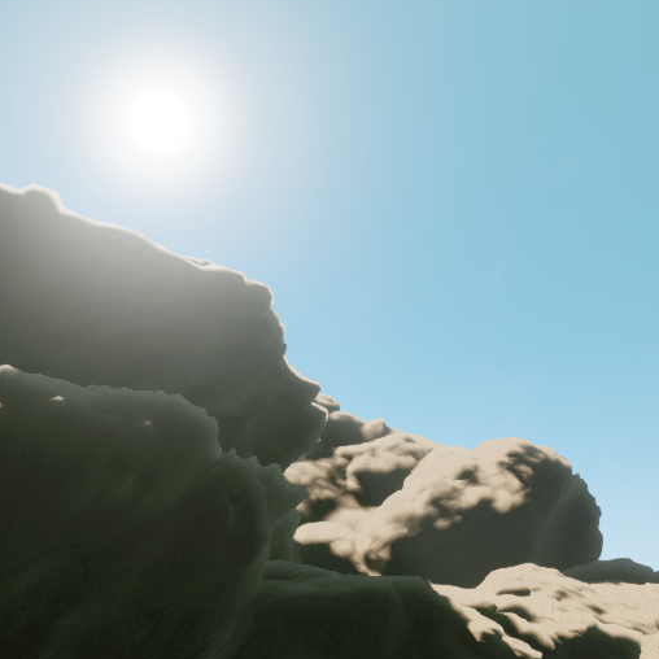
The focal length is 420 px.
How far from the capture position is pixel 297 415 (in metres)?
52.5

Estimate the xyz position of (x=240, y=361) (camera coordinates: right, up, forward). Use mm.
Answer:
(-8191, -2997, 39314)

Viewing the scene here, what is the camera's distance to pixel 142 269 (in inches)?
1360

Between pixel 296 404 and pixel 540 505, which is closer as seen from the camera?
pixel 296 404

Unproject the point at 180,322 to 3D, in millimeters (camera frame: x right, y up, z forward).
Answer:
(-11864, 552, 34102)

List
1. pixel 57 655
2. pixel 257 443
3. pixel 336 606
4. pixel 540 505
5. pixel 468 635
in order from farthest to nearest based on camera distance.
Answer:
pixel 540 505
pixel 257 443
pixel 468 635
pixel 336 606
pixel 57 655

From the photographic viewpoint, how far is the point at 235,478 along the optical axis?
17825mm

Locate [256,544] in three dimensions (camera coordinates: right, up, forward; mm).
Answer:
(-2834, -8456, 16627)

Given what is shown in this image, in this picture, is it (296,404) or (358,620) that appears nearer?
(358,620)

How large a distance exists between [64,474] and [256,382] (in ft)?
104

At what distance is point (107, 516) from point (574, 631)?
27.8m

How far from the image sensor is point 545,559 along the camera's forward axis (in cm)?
7496

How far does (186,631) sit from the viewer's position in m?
13.3

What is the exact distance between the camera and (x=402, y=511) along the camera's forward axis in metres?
74.0

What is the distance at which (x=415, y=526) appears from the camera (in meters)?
71.3

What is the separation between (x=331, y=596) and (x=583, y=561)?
3250 inches

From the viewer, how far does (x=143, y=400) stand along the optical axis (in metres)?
17.3

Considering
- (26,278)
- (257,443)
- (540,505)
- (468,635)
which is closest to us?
(468,635)

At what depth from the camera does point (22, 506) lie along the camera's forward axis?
12.0 metres

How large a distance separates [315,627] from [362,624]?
1973 mm

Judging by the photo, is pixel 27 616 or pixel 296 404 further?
pixel 296 404

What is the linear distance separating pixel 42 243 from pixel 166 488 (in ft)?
90.6

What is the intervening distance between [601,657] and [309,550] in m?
55.7
